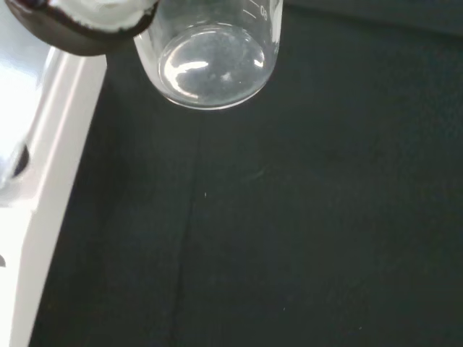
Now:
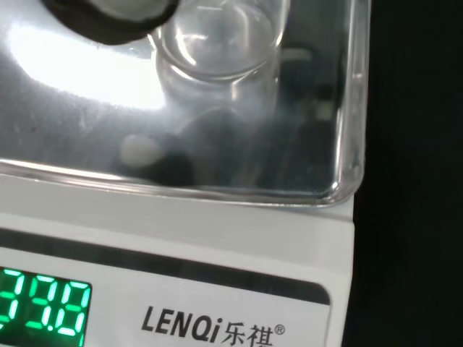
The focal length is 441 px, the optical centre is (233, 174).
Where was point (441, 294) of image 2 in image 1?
[144, 266]
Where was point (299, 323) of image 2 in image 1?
out of view
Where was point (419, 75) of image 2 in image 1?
[152, 111]
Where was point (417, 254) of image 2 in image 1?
[130, 239]
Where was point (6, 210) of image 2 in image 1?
out of view
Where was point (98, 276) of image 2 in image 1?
out of view
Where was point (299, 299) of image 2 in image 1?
out of view
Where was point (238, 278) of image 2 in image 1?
out of view
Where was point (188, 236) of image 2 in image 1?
out of view
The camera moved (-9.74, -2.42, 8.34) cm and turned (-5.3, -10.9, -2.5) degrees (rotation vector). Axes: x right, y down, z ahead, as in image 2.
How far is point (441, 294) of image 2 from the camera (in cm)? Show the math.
Same point in image 1: (144, 266)
Lens distortion: small
With the camera's turn undone = (144, 266) rotated by (5.3, 10.9, 2.5) degrees = (227, 221)
Parallax in x = 227 − 441 = -214 px
Pixels from centre = 227 − 233 = -6 px
Depth = (focal length × move right − pixels from centre × move ahead) / parallax = (441 × (-9.74) − (-6) × 8.34) / (-214) = (-4295.34 − (-50.04)) / (-214) = -4245.3 / (-214) = 19.8 cm
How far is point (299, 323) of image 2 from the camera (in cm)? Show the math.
Same point in image 1: out of view, so can't triangulate
Estimated depth ≈ 14.2 cm
